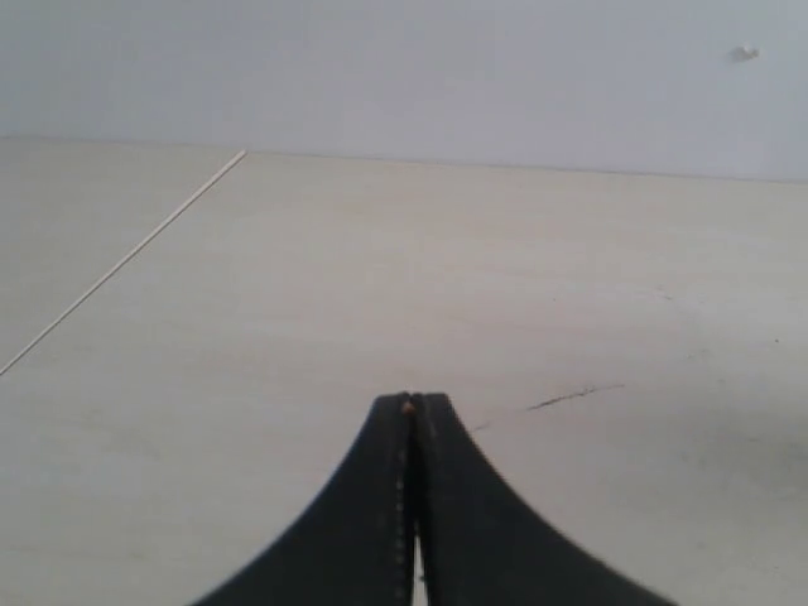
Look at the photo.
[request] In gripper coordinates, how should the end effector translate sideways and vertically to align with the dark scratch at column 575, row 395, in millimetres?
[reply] right by 107 millimetres, down by 136 millimetres
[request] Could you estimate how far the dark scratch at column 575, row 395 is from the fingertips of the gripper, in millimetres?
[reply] approx 295 millimetres
